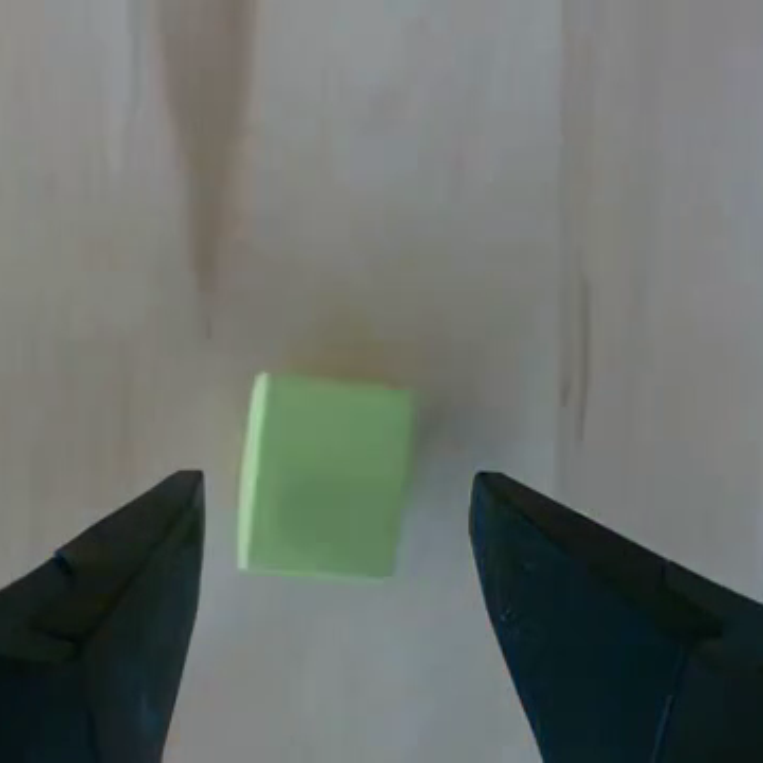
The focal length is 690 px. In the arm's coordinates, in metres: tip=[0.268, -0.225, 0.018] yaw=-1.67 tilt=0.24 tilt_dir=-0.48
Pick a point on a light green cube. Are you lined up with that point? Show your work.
Light green cube: at (325, 475)
Where the gripper would land: (334, 481)
Gap right in the image ~ -0.002 m
Gap up in the image ~ 0.002 m
Image right, in the arm's axes = (cos(yaw), sin(yaw)) = (cos(-1.67), sin(-1.67)) = (-0.099, -0.995)
Image up, in the arm's axes = (-sin(yaw), cos(yaw)) = (0.995, -0.099)
Move = gap right * image right + gap up * image up = -0.002 * (-0.099, -0.995) + 0.002 * (0.995, -0.099) = (0.002, 0.002) m
Target = tip + move = (0.268, -0.225) + (0.002, 0.002) = (0.270, -0.223) m
Distance to move = sqrt(0.002**2 + 0.002**2) = 0.003 m
Lined up (within 0.02 m)? 0.003 < 0.02, so yes
